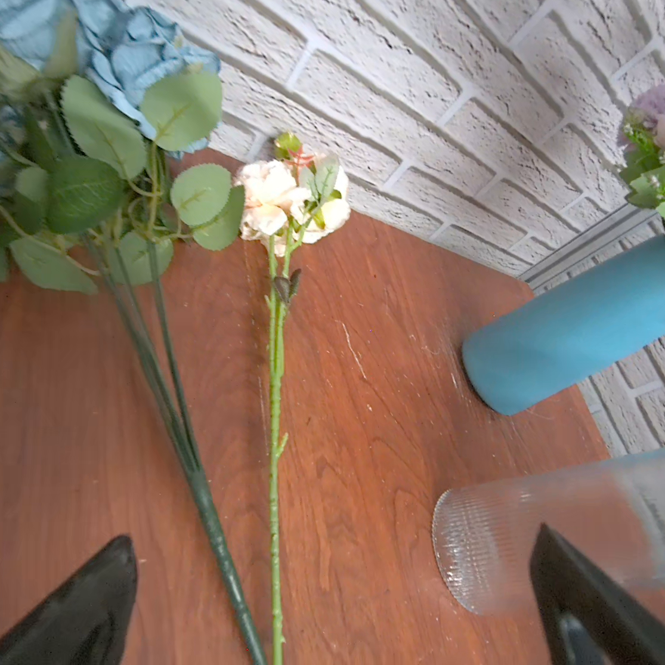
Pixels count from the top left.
Compute the lateral displacement of the blue vase from the center of the fingertips. -> right by 236 mm
Forward gap along the gripper's pointing direction between gripper tips and the blue vase? -> 271 mm
